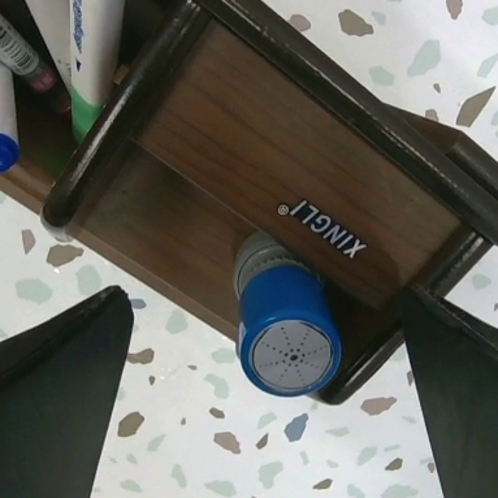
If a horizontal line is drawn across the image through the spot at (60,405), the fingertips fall above it.
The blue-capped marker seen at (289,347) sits 0.02 m from the gripper's fingertips.
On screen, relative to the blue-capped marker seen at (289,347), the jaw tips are higher.
